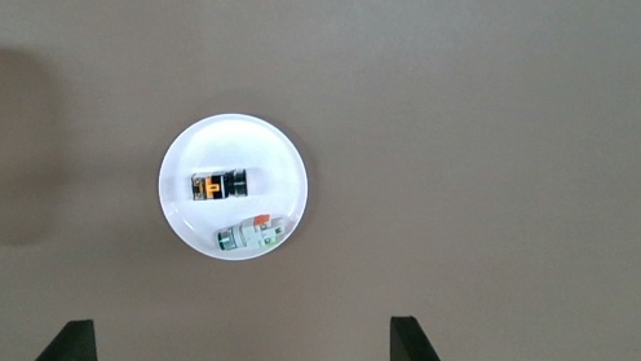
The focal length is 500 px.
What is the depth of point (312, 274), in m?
0.647
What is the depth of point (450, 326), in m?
0.649
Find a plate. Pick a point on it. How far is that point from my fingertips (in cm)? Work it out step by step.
Where the fingertips would meet: at (242, 328), depth ≈ 16.4 cm
Plate: at (225, 142), depth ≈ 62.5 cm
Forward = object depth − fingertip depth = 62.5 − 16.4 = 46.1 cm
Right of the fingertips ≈ -5.1 cm
Down from the fingertips ≈ -6.3 cm
Straight-line distance = √(forward² + right² + down²) = √(46.1² + (-5.1)² + (-6.3)²) = 46.8 cm
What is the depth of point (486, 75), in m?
0.606
